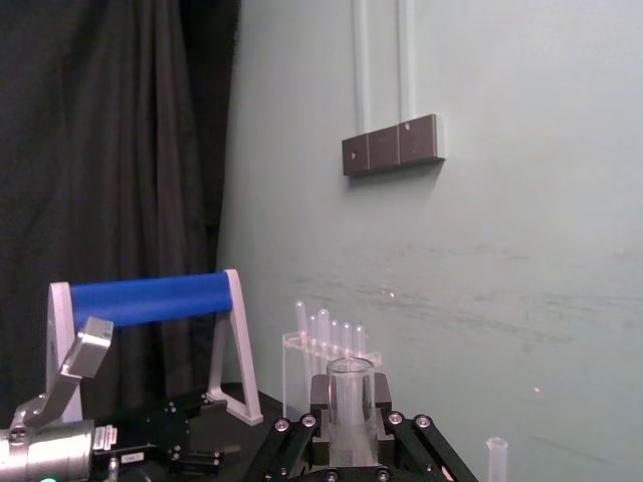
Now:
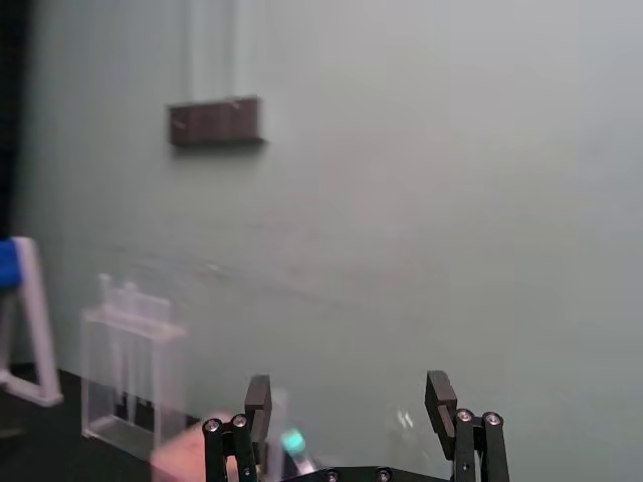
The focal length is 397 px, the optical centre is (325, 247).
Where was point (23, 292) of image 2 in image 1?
[233, 317]
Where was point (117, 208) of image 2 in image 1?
[299, 241]
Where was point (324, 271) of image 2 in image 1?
[522, 296]
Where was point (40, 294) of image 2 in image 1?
[245, 321]
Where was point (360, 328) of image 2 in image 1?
[577, 366]
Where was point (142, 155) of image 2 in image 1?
[320, 190]
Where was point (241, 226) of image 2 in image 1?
[420, 250]
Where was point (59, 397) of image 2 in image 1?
[260, 417]
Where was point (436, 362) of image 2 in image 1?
out of view
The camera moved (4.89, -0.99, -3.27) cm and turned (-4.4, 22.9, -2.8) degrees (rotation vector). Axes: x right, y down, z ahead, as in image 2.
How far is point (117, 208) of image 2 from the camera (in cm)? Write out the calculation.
Match in image 1: (299, 241)
Lens distortion: small
Corrected for the turn = (299, 241) rotated by (4.4, -22.9, 2.8) degrees = (126, 202)
Shift in x = 126 - 117 = 9 px, too small to triangulate
Estimated depth ≈ 108.2 cm
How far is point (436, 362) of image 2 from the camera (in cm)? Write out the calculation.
Match in image 1: out of view, so can't triangulate
Estimated depth ≈ 72.7 cm
